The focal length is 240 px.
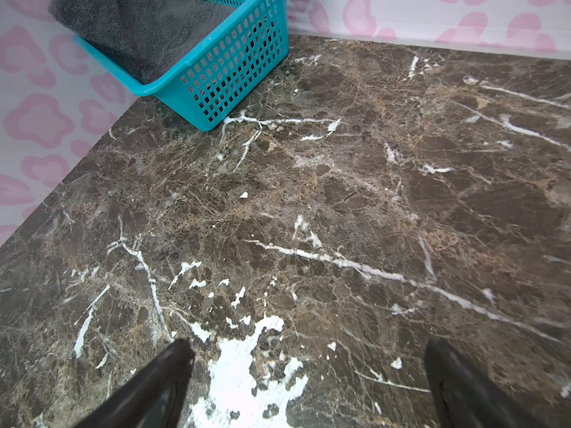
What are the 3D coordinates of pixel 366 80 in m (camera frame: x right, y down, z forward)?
(0.112, -0.171, 0.320)

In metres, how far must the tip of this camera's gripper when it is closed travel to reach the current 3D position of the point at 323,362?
0.129

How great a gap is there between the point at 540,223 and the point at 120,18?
64.8 cm

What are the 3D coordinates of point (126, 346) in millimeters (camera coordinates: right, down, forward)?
(-172, 135, 277)

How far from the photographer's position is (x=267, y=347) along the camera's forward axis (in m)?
0.223

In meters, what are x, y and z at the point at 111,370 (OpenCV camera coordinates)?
(-0.182, 0.156, 0.271)

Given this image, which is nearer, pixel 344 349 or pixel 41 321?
pixel 344 349

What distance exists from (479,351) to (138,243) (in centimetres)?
38.4

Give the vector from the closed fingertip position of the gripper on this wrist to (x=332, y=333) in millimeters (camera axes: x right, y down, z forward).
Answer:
(35, 48, 114)

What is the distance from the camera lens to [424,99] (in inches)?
10.85

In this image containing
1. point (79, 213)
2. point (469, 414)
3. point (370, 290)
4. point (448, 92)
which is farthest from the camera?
point (79, 213)

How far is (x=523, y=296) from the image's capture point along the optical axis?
16.9cm

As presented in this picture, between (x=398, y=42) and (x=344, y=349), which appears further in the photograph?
(x=398, y=42)

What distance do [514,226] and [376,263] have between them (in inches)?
4.75

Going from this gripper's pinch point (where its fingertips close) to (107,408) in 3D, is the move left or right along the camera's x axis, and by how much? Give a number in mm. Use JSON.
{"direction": "left", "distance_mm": 52}

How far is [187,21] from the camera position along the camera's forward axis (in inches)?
17.29

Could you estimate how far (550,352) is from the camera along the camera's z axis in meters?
0.152

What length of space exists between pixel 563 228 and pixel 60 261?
1.928 ft

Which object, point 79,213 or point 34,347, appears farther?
point 79,213

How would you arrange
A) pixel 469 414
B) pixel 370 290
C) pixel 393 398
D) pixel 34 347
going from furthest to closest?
pixel 34 347 → pixel 370 290 → pixel 393 398 → pixel 469 414

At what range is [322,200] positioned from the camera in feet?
0.875

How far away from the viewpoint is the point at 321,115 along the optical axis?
1.055 feet

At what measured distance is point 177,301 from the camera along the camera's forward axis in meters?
0.278

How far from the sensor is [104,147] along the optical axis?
47.3cm

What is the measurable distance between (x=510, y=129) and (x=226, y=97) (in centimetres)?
34.9

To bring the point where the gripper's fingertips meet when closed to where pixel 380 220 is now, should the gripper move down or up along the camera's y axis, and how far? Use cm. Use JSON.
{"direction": "up", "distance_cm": 4.4}

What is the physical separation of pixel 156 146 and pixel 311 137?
27.0 cm
